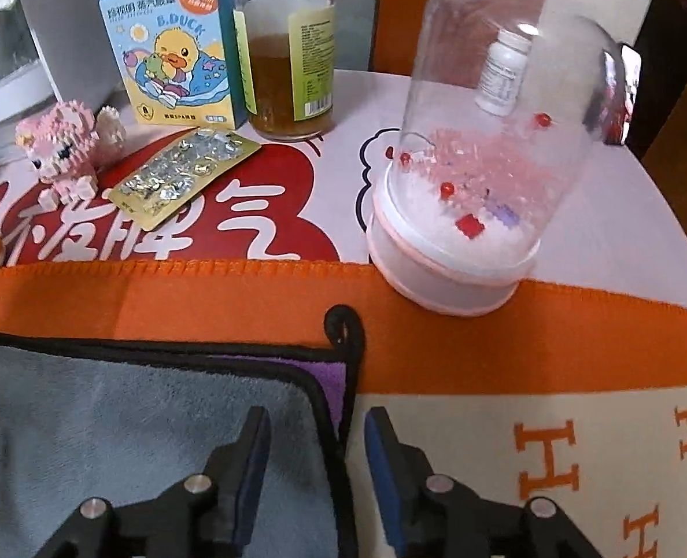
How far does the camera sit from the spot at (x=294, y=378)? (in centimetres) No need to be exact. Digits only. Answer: 15
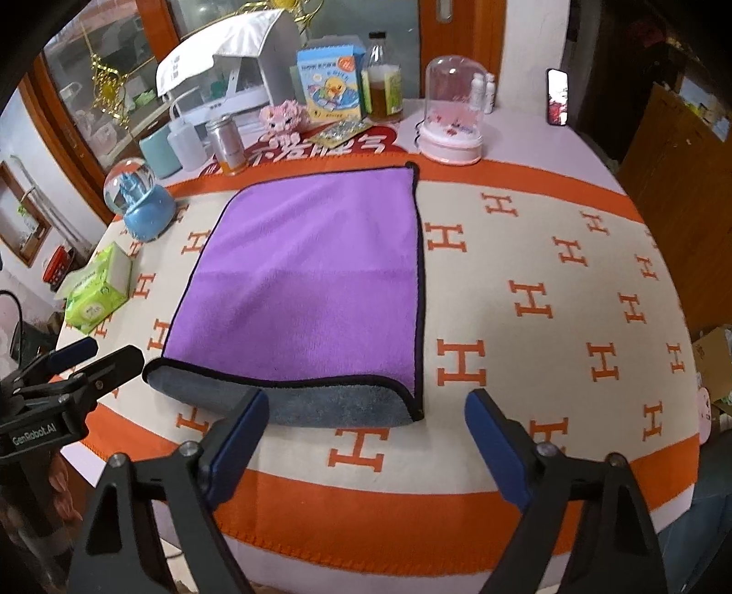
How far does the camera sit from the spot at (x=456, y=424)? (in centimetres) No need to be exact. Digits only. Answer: 22
